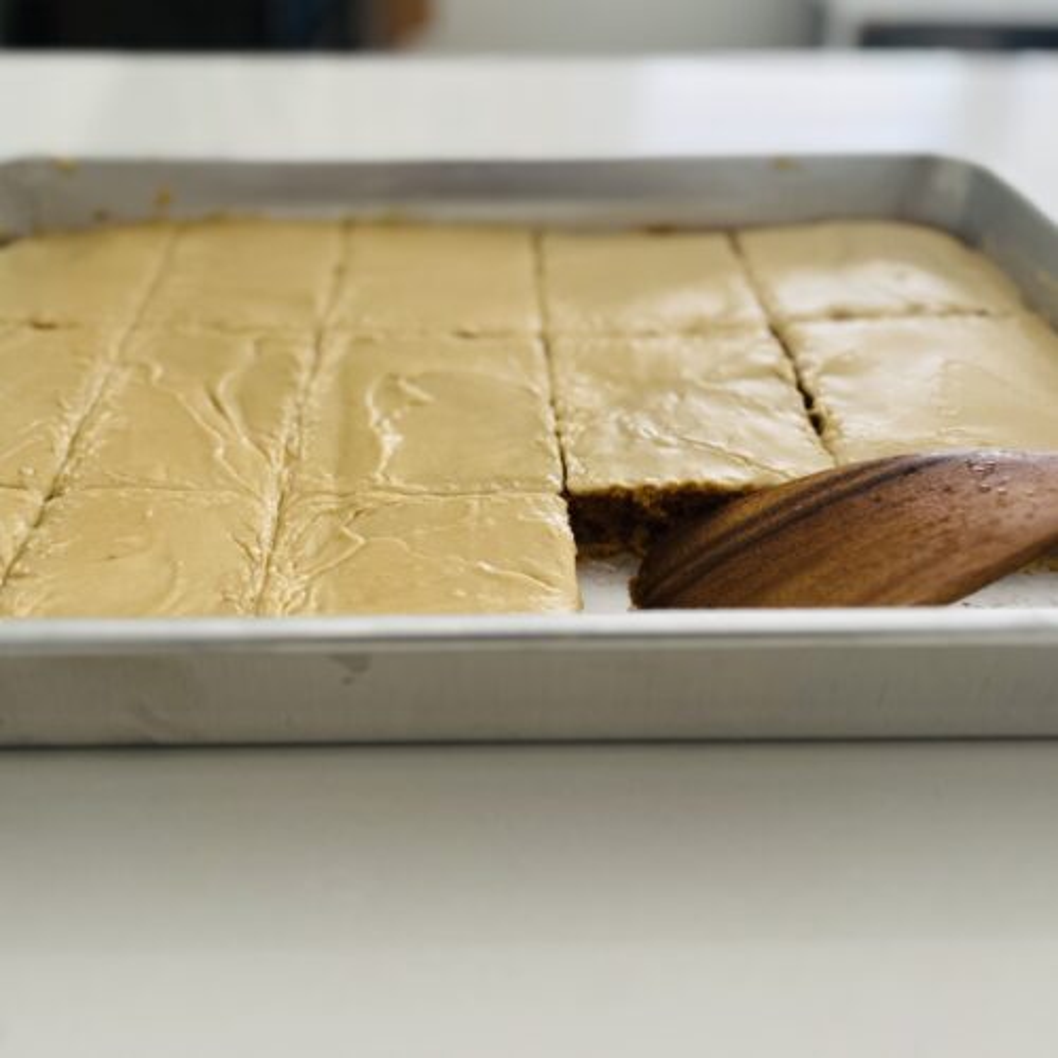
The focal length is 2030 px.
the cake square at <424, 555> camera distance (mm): 439
